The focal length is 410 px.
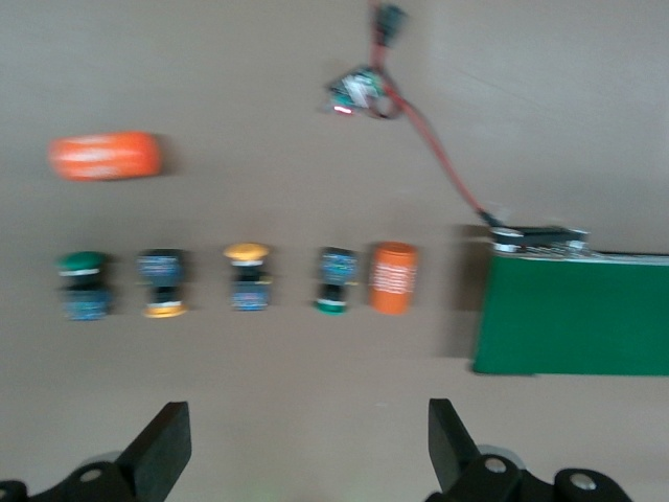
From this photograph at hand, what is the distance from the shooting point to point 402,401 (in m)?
0.581

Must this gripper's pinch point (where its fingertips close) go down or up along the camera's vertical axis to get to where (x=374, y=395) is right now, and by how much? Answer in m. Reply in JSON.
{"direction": "down", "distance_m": 0.137}

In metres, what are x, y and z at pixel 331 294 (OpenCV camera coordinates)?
(-0.007, 0.047, 0.489)

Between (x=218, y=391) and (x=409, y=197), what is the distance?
14.46 inches

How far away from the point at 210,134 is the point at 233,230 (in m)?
0.113

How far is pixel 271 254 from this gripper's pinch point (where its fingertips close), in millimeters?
351

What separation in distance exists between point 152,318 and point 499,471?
19.86 inches

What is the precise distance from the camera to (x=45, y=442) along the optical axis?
0.569 m

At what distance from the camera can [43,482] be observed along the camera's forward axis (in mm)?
591

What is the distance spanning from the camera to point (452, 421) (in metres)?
0.129

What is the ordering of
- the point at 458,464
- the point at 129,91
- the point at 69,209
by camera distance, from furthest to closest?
the point at 69,209, the point at 129,91, the point at 458,464

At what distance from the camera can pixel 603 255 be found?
18.06 inches

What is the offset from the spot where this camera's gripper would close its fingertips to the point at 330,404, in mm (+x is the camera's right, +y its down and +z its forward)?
(0, 150, 412)

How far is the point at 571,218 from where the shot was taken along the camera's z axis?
19.84 inches

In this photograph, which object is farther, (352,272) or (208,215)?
(352,272)

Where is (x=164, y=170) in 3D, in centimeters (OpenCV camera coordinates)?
(-19.8, -9.7, 46.1)

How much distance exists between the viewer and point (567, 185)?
490 mm

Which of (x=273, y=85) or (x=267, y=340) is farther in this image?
(x=267, y=340)

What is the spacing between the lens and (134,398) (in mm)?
555

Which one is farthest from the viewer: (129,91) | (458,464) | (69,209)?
(69,209)

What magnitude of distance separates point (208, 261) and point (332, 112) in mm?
233

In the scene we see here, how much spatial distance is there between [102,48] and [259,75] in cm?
16.2

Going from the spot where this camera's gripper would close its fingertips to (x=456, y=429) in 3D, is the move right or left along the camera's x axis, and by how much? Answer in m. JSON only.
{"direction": "right", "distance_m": 0.047}

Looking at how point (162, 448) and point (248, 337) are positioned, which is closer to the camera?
point (162, 448)

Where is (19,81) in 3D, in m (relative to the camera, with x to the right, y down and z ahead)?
(-0.334, -0.183, 0.422)

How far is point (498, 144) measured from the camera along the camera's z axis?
0.470 metres

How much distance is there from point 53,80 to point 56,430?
0.463 meters
